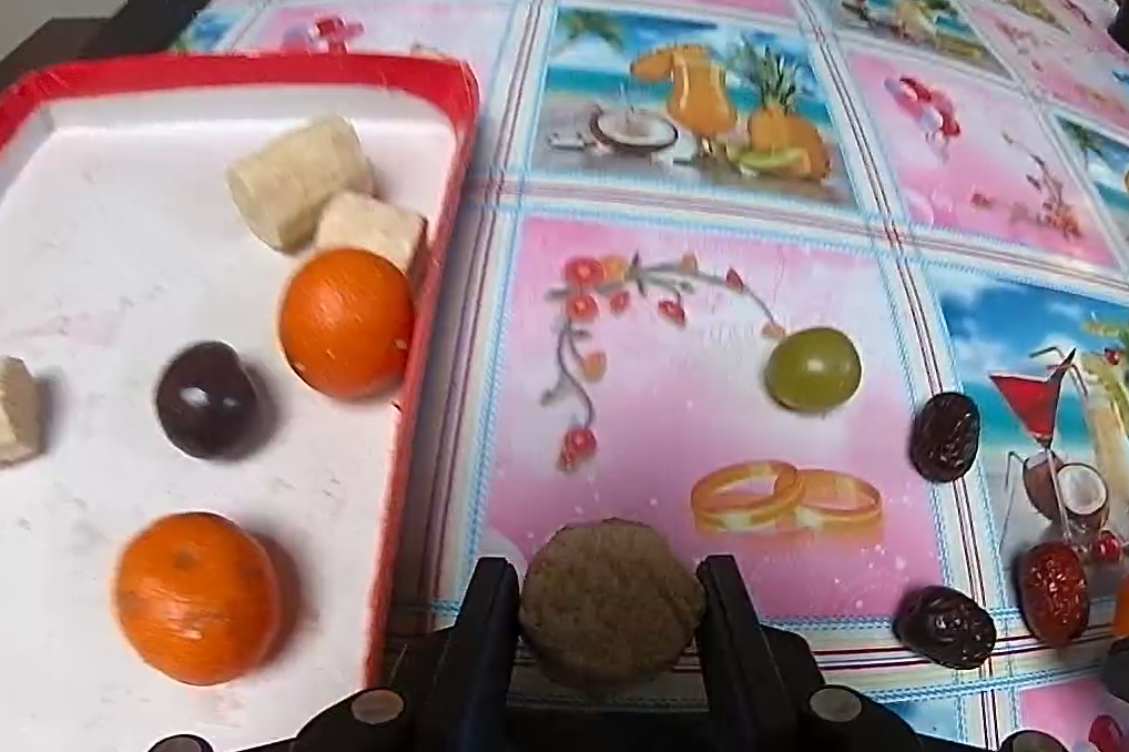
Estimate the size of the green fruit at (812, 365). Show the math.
Actual size ≈ 2.3 cm
Opposite edges: (812, 328), (812, 413)
Size in the image = 413 − 328 = 85 px
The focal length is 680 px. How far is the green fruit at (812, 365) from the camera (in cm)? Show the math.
Distance = focal length × actual size ÷ size in the image = 680 × 2.3 ÷ 85 = 18.4 cm
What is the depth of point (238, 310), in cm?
17.8
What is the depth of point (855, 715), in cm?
7.4
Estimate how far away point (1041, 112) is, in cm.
31.8
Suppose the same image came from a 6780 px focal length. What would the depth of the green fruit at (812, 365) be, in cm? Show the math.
Distance = focal length × actual size ÷ size in the image = 6780 × 2.3 ÷ 85 = 183.5 cm
